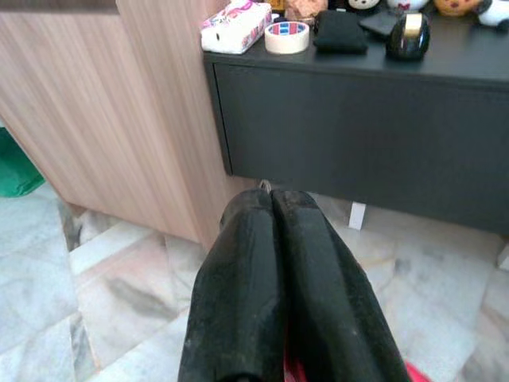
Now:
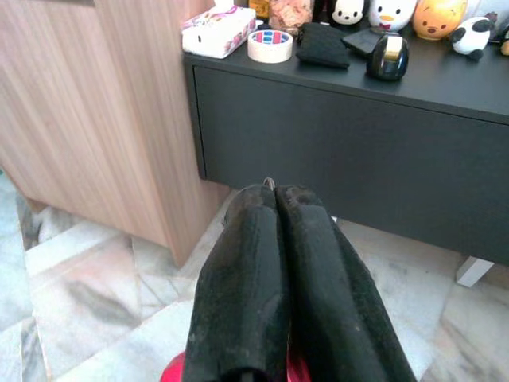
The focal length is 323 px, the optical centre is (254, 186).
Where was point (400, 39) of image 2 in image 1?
[419, 16]
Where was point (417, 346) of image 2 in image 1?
[458, 333]
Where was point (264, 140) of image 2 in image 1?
[286, 131]
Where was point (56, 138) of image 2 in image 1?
[90, 143]
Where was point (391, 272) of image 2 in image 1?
[426, 259]
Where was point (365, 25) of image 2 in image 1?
[383, 8]
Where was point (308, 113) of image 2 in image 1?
[328, 100]
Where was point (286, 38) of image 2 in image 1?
[303, 28]
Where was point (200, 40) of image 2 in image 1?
[218, 38]
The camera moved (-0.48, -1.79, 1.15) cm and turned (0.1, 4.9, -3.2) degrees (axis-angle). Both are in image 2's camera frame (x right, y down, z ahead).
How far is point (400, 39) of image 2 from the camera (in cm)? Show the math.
Same point in image 1: (419, 16)
Lens distortion: small
With the camera's turn undone = (419, 16) rotated by (-0.1, -4.9, 3.2) degrees = (394, 32)
Shift in y = 32 - 39 = -7 px, too small to triangulate
Estimated depth ≈ 56.2 cm
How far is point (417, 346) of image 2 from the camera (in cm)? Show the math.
Same point in image 1: (458, 333)
Lens distortion: small
With the camera's turn undone = (458, 333) rotated by (-0.1, -4.9, 3.2) degrees = (413, 337)
Shift in y = 337 - 346 = -9 px, too small to triangulate
Estimated depth ≈ 79.7 cm
